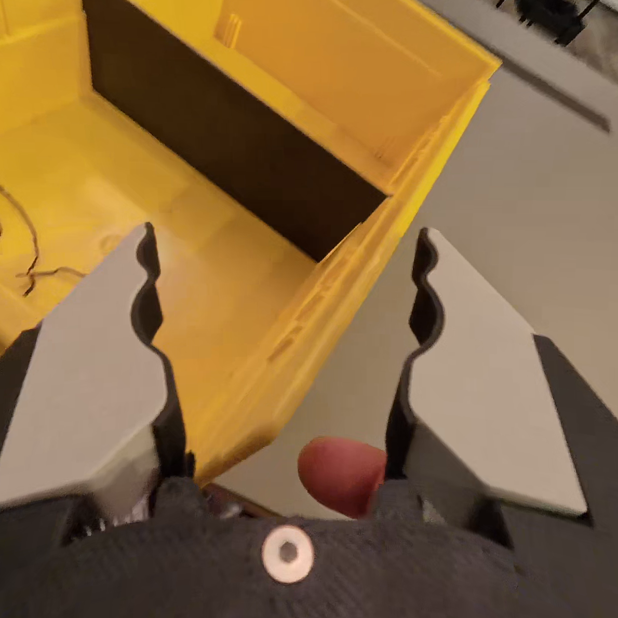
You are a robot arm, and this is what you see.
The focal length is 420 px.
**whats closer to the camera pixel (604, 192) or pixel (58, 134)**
Pixel (58, 134).

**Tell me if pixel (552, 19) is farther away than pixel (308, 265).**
Yes.

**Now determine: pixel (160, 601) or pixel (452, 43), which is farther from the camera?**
Pixel (452, 43).

